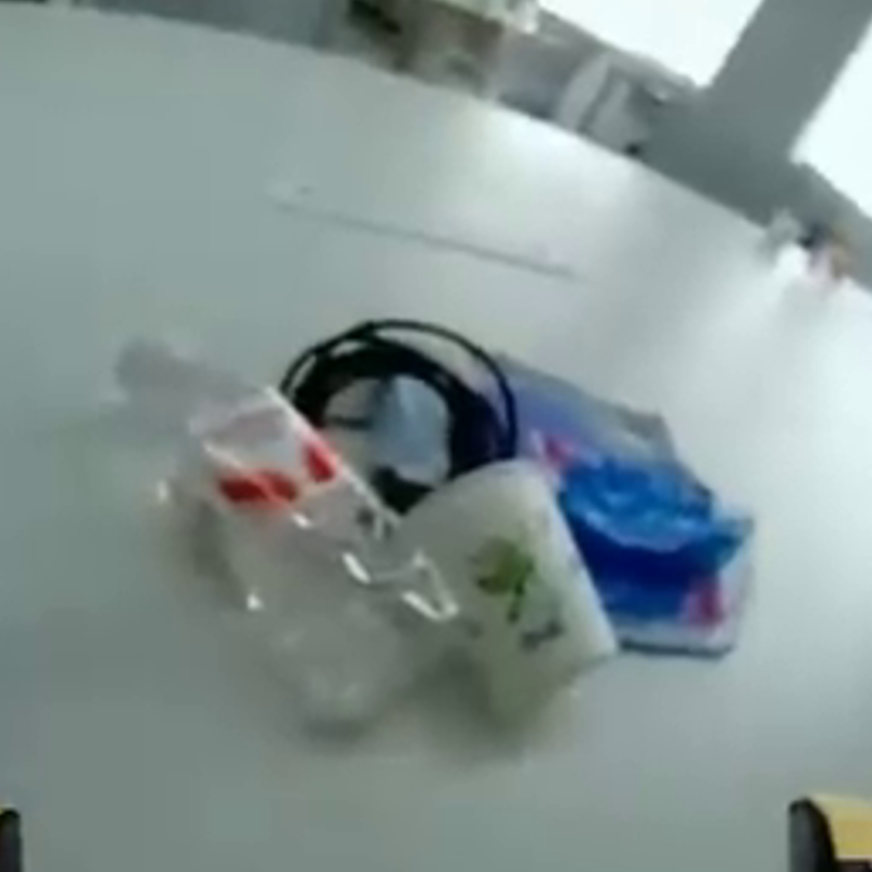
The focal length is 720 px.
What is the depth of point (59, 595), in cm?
24.2
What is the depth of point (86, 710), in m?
0.218
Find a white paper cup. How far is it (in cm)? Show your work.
Pixel: (493, 531)
Edge pixels: (465, 479), (565, 679)
Apparent size = √((565 - 465)² + (679 - 479)²) = 224 px
Real size ≈ 8.1 cm
Depth = focal length × real size / apparent size = 720 × 8.1 / 224 = 26.0 cm
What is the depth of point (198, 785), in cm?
21.7
